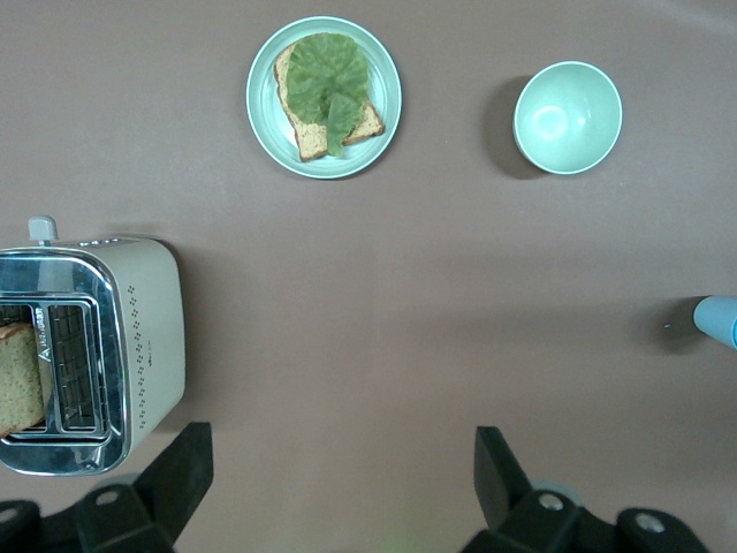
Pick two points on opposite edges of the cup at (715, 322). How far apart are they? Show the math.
True span ≈ 6.1 cm
Edges: (715, 296), (715, 338)
Apparent span = 338 - 296 = 42 px
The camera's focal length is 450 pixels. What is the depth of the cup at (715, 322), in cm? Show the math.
Distance = focal length × true span / apparent span = 450 × 6.1 / 42 = 65.4 cm
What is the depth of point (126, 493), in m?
0.107
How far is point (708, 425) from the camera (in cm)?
68.0
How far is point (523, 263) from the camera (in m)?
0.634
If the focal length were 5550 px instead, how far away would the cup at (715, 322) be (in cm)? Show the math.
Distance = focal length × true span / apparent span = 5550 × 6.1 / 42 = 806.1 cm
